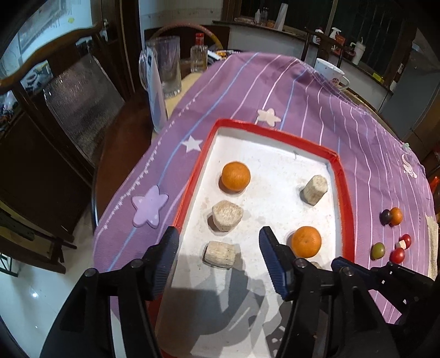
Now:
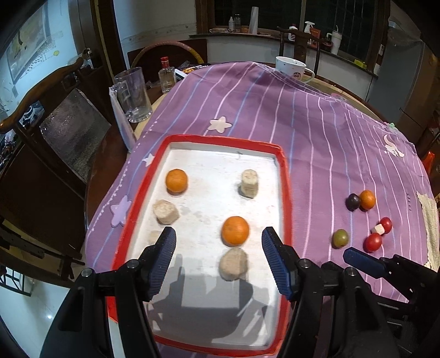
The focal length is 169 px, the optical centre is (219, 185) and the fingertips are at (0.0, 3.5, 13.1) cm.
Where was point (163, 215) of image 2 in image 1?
[229, 222]
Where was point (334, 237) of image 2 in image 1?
[374, 249]
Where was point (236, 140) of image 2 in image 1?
[297, 138]
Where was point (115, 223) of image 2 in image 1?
[140, 221]
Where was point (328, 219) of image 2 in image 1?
[368, 232]
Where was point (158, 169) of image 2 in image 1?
[206, 158]
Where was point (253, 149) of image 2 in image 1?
[311, 151]
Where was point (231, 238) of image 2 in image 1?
[306, 251]
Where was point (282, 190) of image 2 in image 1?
[339, 200]
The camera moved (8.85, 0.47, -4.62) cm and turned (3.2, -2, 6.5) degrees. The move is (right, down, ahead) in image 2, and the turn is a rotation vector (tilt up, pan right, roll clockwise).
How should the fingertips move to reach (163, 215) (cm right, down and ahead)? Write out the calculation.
Match in image 1: (229, 222)
Lens distortion: small
Corrected for the turn = (229, 222) rotated by (-3.2, 2, -6.5) degrees = (240, 230)
Parallax in x = 240 - 163 = 77 px
Pixels from centre = 240 - 219 = 21 px
Depth = (focal length · move right - pixels from centre · move ahead) / parallax = (169 · 8.85 - 21 · (-4.62)) / 77 = (1495.65 - (-97.02)) / 77 = 1592.67 / 77 = 20.7 cm
Right of the camera ≈ -7.2 cm
Down from the camera ≈ 3.9 cm
From the fingertips = (right, down, depth) - fingertips = (-7.2, 3.9, 20.7) - (0.0, 3.5, 13.1) = (-7.2, 0.4, 7.6) cm
Is that point where the fingertips would close? no
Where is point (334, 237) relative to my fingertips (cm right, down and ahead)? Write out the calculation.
Match in image 1: (374, 249)
Lens distortion: too large to triangulate
Depth ≈ 19.3 cm
Right of the camera ≈ 16.6 cm
Down from the camera ≈ 7.4 cm
From the fingertips = (right, down, depth) - fingertips = (16.6, 7.4, 19.3) - (0.0, 3.5, 13.1) = (16.6, 3.9, 6.2) cm
Is that point where the fingertips would close? no
